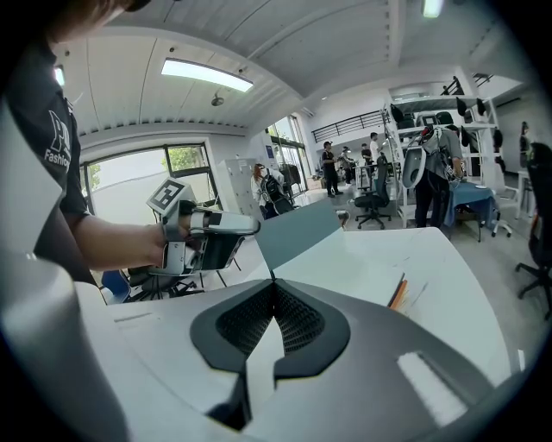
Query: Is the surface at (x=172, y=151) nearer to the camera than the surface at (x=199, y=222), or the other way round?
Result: surface at (x=199, y=222)
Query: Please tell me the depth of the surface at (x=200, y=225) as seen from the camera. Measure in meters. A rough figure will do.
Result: 0.2
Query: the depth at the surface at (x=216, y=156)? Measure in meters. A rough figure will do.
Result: 2.8
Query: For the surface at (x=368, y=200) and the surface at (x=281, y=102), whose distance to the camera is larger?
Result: surface at (x=281, y=102)
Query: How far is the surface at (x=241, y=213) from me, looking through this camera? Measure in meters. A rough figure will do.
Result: 2.8
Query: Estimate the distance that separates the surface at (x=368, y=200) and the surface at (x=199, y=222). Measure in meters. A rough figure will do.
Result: 2.3
